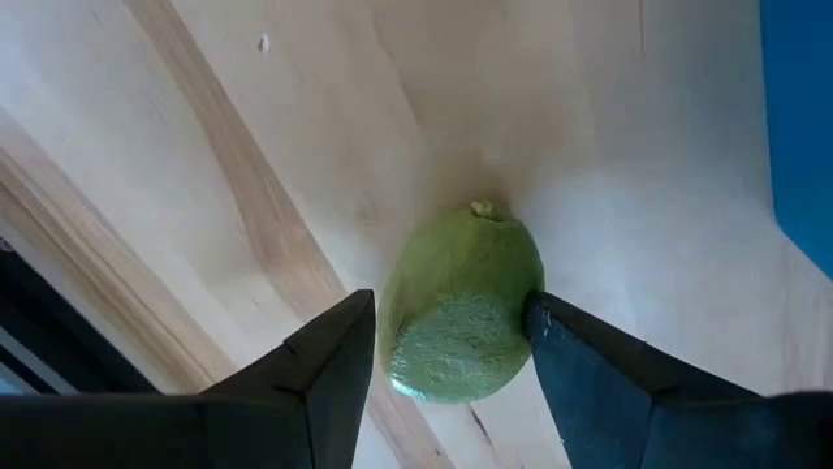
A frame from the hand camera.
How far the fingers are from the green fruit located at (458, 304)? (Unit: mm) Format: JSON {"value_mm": 10}
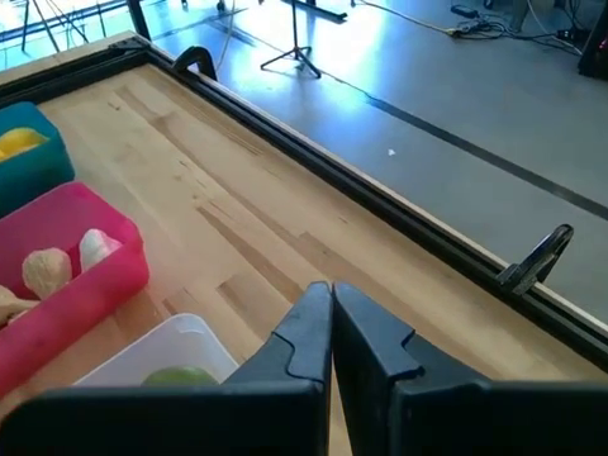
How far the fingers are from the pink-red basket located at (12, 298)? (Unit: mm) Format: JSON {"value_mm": 378}
